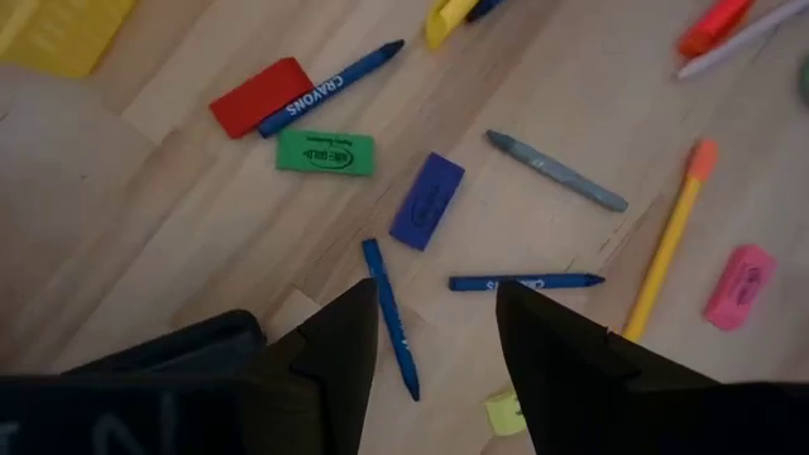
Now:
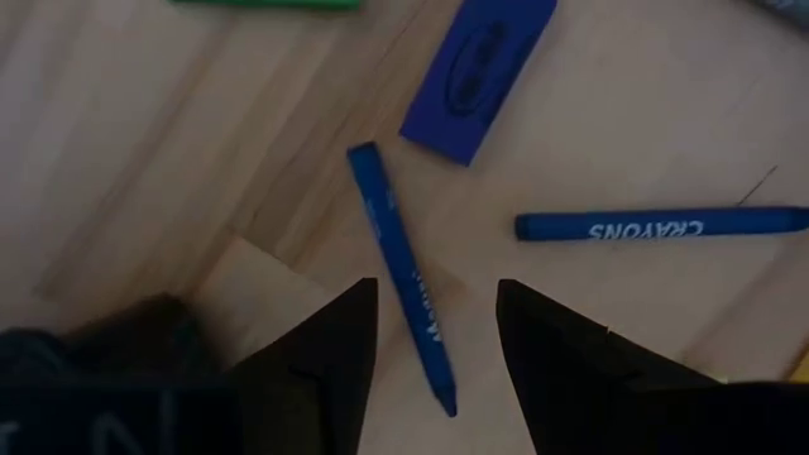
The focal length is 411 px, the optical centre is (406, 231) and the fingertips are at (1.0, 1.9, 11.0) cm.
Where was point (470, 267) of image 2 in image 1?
[425, 307]
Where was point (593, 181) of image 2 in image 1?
[488, 259]
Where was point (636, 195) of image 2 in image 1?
[510, 266]
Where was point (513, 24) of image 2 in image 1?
[443, 186]
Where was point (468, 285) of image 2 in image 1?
[425, 318]
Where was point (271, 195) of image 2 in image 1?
[316, 267]
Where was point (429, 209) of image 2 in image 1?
[402, 274]
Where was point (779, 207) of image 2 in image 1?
[581, 273]
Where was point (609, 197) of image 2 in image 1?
[497, 268]
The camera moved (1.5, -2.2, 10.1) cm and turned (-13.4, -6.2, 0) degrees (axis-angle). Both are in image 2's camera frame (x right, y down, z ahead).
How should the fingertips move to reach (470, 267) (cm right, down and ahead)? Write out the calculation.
Match in image 1: (425, 307)
Lens distortion: small
Corrected for the turn = (425, 307) rotated by (13.4, 6.2, 0) degrees = (470, 210)
Shift in y = 210 - 267 = -57 px
Pixels from centre = 210 - 231 = -21 px
Depth = (focal length * move down - pixels from centre * move ahead) / shift = (411 * (-2.2) - (-21) * 10.1) / (-57) = (-904.2 - (-212.1)) / (-57) = -692.1 / (-57) = 12.1 cm
Right of the camera = (x - centre x) * depth / focal length = (470 - 406) * 12.1 / 411 = 1.9 cm
Down from the camera = (y - centre y) * depth / focal length = (267 - 231) * 12.1 / 411 = 1.1 cm
Offset = (right, down, depth) - fingertips = (1.9, 1.1, 12.1) - (1.0, 1.9, 11.0) = (0.9, -0.8, 1.1) cm
Between the fingers? maybe
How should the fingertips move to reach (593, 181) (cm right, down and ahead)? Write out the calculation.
Match in image 1: (488, 259)
Lens distortion: small
Corrected for the turn = (488, 259) rotated by (13.4, 6.2, 0) degrees = (537, 162)
Shift in x = 537 - 593 = -56 px
Pixels from centre = 537 - 406 = 131 px
Depth = (focal length * move right - pixels from centre * move ahead) / shift = (411 * 1.5 - 131 * 10.1) / (-56) = (616.5 - 1323.1) / (-56) = -706.6 / (-56) = 12.6 cm
Right of the camera = (x - centre x) * depth / focal length = (593 - 406) * 12.6 / 411 = 5.7 cm
Down from the camera = (y - centre y) * depth / focal length = (181 - 231) * 12.6 / 411 = -1.5 cm
Offset = (right, down, depth) - fingertips = (5.7, -1.5, 12.6) - (1.0, 1.9, 11.0) = (4.7, -3.4, 1.6) cm
Between the fingers? no
